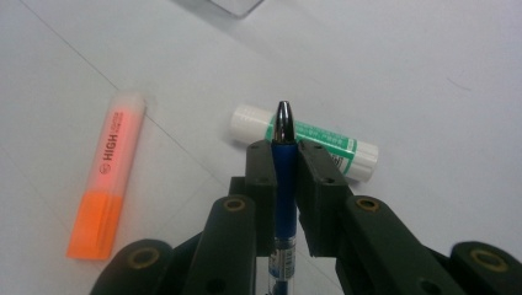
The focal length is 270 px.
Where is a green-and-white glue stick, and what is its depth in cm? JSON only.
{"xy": [353, 154], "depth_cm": 16.4}
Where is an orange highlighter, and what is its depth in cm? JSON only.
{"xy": [92, 234], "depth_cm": 16.4}
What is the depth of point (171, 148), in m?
0.197
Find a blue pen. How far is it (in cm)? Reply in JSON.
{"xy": [283, 221], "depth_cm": 9.8}
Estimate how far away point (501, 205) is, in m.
0.172
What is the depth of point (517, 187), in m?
0.176
